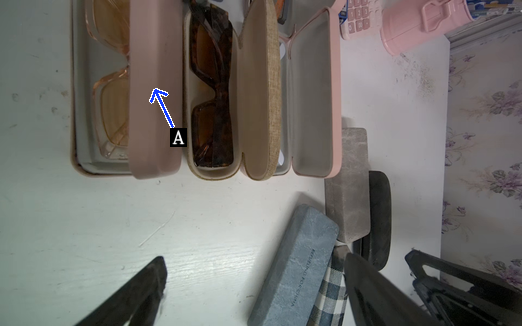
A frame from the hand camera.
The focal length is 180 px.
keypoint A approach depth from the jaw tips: 0.06 metres
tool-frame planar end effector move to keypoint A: 0.06 metres to the left, then 0.07 metres up
